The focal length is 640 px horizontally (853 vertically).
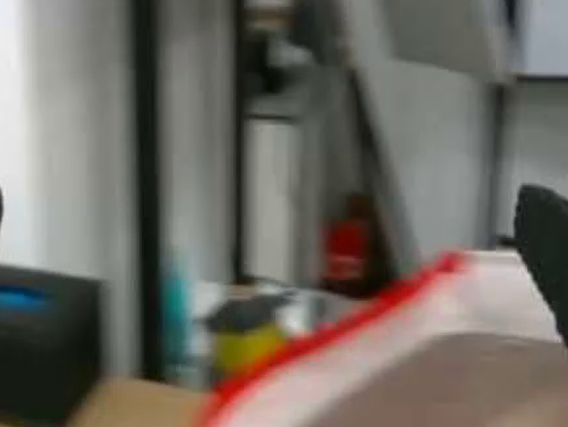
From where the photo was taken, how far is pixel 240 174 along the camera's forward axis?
1411 mm

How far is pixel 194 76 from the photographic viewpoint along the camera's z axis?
4.132ft

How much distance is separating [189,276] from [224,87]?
32.0cm

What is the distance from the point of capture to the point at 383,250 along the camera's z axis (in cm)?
279.6

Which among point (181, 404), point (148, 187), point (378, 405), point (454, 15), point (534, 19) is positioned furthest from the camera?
point (534, 19)

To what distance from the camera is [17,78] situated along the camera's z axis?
718mm

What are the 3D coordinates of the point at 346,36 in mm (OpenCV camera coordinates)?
(254, -562, 2721)

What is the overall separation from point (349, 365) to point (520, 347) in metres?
0.084

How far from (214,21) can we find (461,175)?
5.757 feet

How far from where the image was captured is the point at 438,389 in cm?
28.0

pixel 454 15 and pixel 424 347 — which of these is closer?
pixel 424 347

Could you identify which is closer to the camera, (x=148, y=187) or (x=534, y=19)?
(x=148, y=187)

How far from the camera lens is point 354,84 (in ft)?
8.887

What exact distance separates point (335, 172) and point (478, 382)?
8.343ft

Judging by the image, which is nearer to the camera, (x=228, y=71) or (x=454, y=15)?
(x=228, y=71)

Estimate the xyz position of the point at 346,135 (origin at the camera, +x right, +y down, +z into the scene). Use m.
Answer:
(0.264, -0.256, 2.833)

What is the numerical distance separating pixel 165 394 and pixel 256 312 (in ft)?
1.150

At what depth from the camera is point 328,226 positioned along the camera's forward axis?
108.75 inches

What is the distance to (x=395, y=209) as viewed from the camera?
2.867m

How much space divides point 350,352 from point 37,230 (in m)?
0.616

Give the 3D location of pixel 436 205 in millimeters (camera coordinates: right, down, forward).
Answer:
(651, -28, 2866)

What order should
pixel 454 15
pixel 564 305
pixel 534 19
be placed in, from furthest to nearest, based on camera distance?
pixel 534 19
pixel 454 15
pixel 564 305

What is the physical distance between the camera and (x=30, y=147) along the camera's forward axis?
736mm
